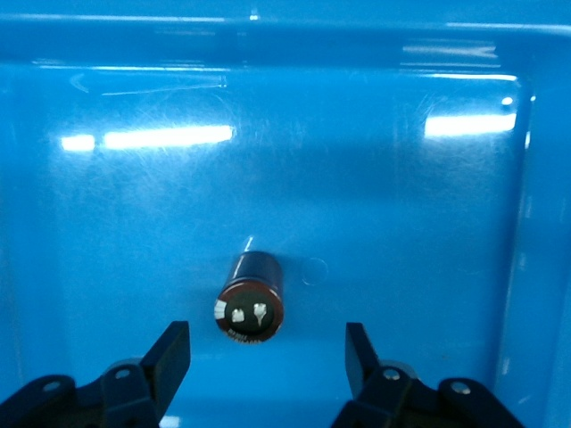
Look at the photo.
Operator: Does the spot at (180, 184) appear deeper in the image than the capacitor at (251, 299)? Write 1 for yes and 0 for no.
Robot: 1
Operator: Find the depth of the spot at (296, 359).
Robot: Approximately 0.203 metres
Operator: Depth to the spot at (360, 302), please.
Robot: Approximately 0.198 metres
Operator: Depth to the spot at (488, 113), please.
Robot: Approximately 0.182 metres
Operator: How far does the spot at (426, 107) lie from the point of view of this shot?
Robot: Approximately 0.180 metres
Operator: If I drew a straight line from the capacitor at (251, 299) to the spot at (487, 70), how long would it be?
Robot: Approximately 0.165 metres
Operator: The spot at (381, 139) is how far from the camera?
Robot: Approximately 0.183 metres
